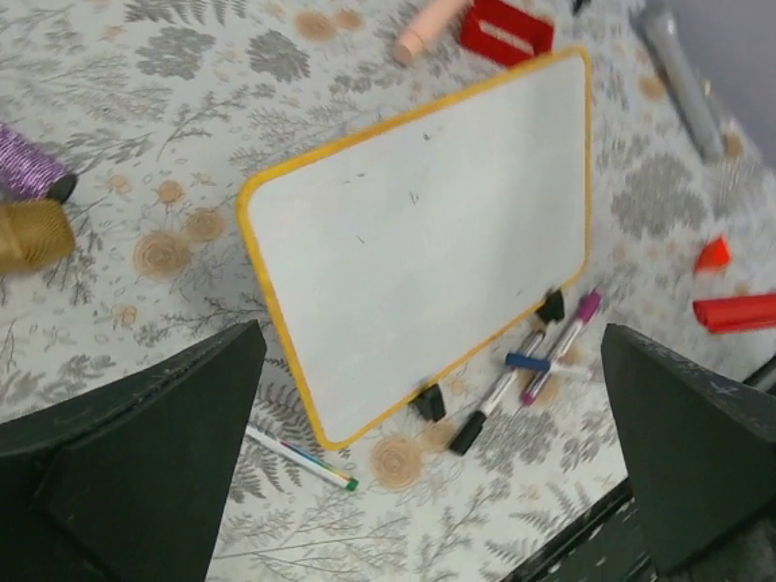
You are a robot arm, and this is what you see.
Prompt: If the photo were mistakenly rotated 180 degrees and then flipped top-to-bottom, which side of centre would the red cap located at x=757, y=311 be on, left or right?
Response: left

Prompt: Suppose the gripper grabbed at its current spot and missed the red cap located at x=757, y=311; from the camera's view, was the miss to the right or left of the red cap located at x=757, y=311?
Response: left

